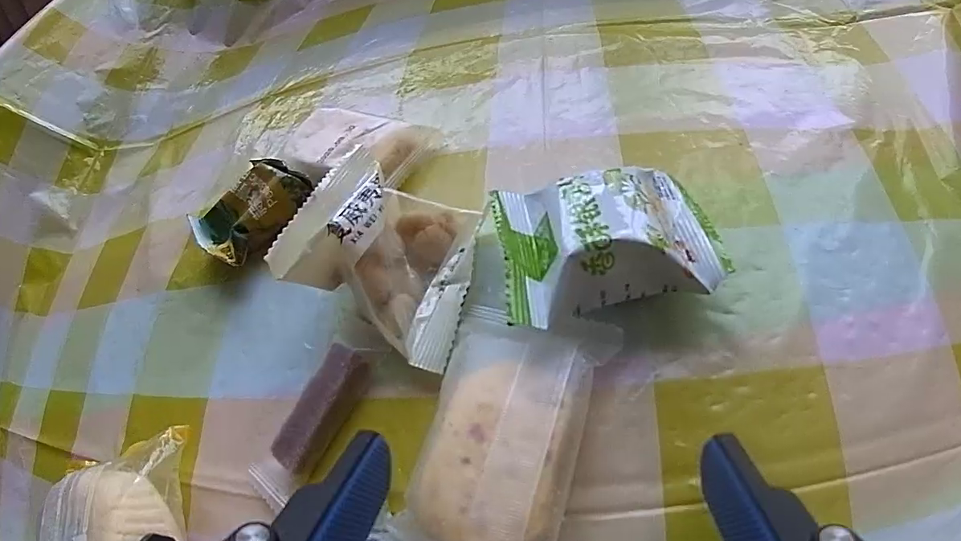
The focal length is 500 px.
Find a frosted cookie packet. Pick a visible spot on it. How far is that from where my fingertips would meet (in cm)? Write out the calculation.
Where the fingertips would meet: at (551, 445), depth ≈ 12.9 cm
Frosted cookie packet: at (488, 488), depth ≈ 11.6 cm
Ahead = object depth - fingertip depth = 11.6 - 12.9 = -1.3 cm
Right of the fingertips ≈ -1.5 cm
Down from the fingertips ≈ 0.8 cm
Total distance = √(ahead² + right² + down²) = √((-1.3)² + (-1.5)² + 0.8²) = 2.1 cm
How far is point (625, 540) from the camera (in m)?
0.122
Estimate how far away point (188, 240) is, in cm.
21.2
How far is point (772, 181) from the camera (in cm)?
17.7
